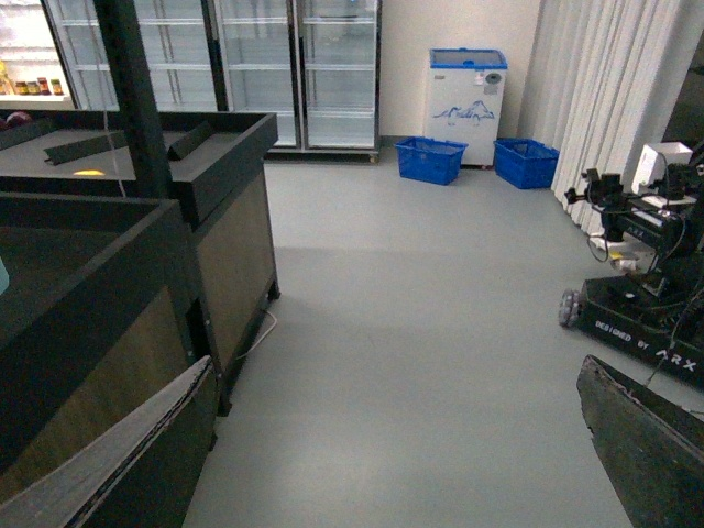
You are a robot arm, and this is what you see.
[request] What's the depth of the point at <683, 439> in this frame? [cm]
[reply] 7.2
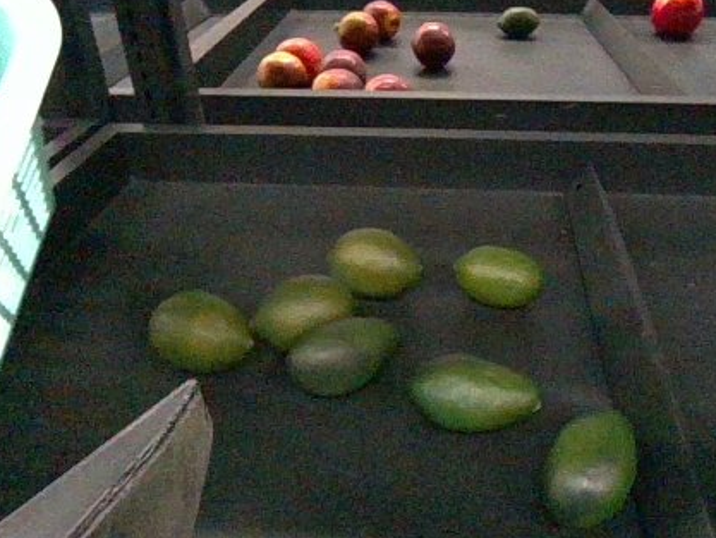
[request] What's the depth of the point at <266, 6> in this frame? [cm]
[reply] 144.2
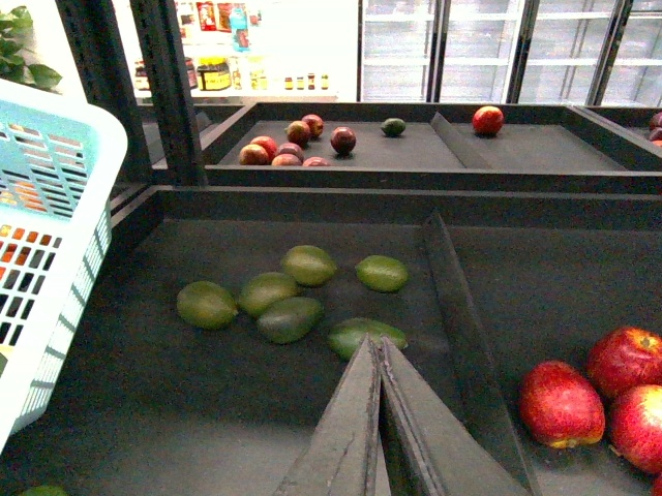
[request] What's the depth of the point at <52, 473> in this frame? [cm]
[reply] 42.5
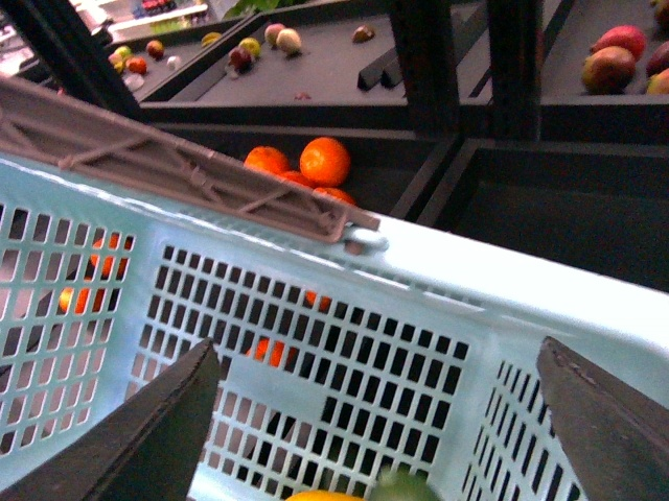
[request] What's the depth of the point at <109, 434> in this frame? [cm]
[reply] 6.7
